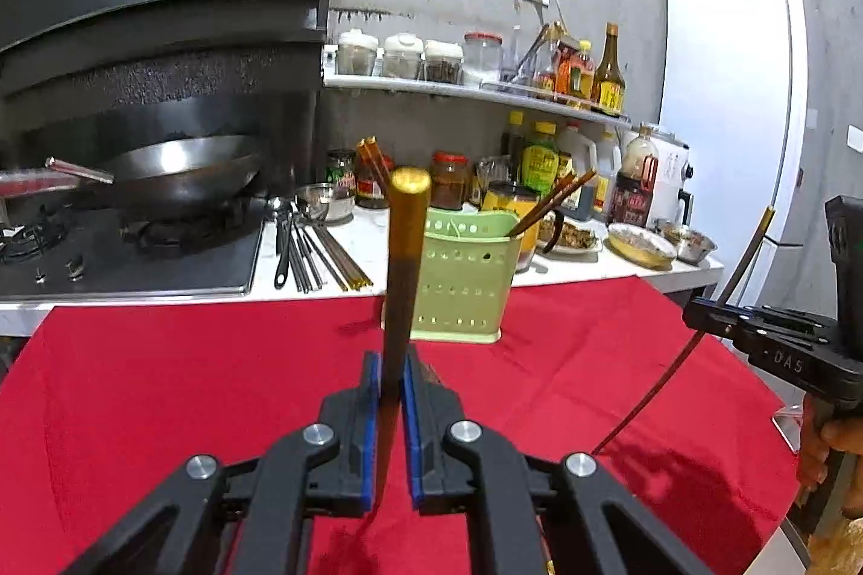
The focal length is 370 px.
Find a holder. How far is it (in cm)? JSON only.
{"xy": [465, 277], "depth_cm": 37.9}
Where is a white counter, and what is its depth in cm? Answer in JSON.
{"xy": [375, 241], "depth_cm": 67.4}
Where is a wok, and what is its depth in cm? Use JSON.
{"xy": [176, 175], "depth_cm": 44.0}
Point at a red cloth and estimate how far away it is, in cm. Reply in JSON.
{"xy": [176, 410], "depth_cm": 28.4}
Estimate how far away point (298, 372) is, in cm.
35.2
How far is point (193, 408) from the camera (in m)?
0.29
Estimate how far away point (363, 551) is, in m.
0.20
